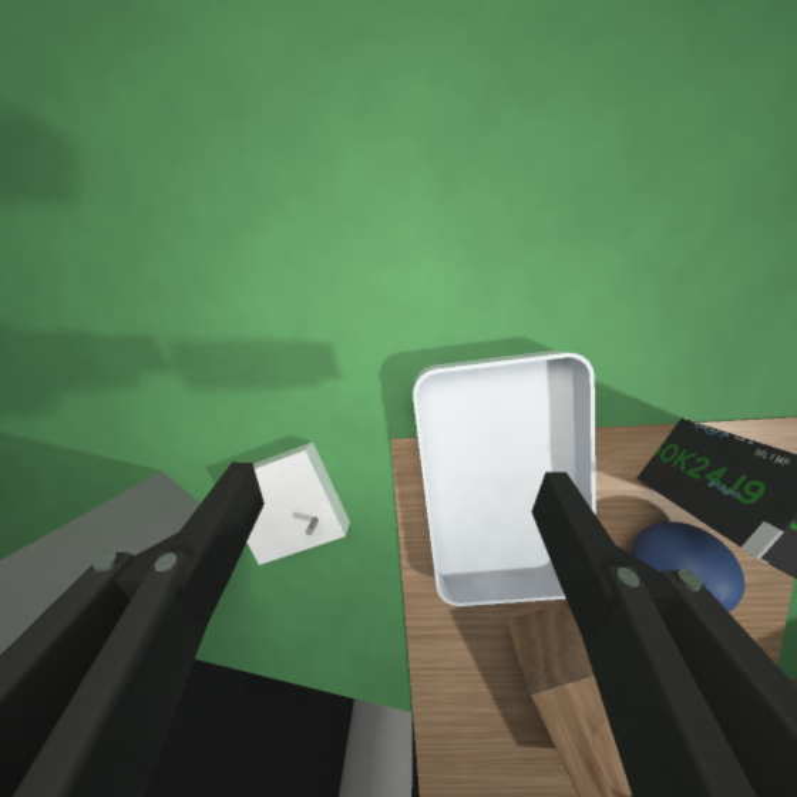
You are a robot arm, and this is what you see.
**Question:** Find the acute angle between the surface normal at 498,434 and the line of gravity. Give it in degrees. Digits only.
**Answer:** 0

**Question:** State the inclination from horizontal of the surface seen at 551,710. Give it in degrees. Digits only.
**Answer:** 0

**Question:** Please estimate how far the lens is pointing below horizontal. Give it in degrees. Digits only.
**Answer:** 78

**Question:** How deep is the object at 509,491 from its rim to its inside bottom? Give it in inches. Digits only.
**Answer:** 0.9

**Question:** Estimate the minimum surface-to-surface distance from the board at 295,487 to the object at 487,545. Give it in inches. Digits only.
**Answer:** 2.4

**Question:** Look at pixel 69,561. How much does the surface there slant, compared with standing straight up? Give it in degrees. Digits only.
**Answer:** 0

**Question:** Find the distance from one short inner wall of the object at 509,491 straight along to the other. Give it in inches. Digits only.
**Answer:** 6.6

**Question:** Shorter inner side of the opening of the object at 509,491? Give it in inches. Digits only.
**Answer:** 4.2

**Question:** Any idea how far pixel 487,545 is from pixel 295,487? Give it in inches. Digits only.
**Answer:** 6.0

